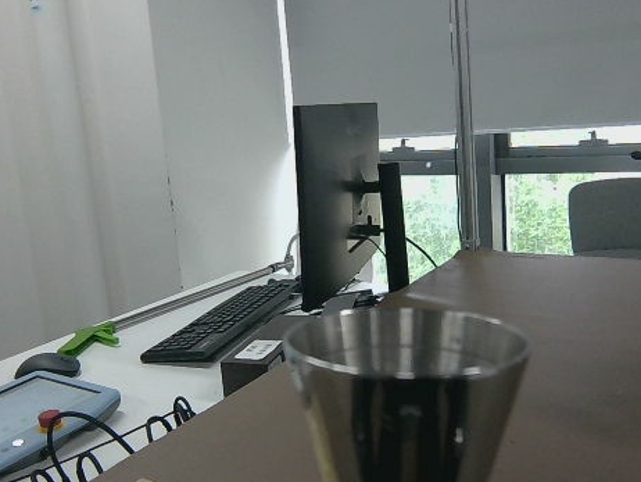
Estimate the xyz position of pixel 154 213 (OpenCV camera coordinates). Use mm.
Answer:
(-616, -104, 2434)

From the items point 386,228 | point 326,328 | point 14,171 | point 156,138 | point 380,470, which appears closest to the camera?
point 380,470

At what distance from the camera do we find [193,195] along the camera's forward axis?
2.485 metres

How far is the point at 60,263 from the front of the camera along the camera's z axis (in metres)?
2.655

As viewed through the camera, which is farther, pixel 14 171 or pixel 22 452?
pixel 14 171

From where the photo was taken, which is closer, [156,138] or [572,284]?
[572,284]

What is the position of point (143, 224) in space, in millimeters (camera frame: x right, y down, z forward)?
(-666, -63, 2470)

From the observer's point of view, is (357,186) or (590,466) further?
(357,186)

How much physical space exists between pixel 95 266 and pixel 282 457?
6.962 feet

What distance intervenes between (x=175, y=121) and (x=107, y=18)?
1.460 feet

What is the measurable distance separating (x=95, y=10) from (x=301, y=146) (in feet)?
5.958

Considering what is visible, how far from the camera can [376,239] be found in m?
1.283

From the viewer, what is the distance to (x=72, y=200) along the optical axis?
2541 mm

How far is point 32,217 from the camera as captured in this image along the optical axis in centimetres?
267.1

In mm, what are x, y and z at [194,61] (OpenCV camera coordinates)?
(-480, -686, 2486)

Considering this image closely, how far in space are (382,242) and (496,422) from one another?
3.928 ft

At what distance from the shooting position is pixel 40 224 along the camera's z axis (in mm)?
2659

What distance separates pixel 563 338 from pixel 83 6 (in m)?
2.211

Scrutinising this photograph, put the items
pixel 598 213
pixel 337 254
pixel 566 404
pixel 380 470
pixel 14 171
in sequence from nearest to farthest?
pixel 380 470 < pixel 566 404 < pixel 337 254 < pixel 598 213 < pixel 14 171

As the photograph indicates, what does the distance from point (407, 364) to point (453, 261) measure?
4.081 feet

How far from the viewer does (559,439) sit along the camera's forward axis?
2.072 feet

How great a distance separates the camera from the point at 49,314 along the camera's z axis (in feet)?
8.970

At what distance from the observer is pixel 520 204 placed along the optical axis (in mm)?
2829
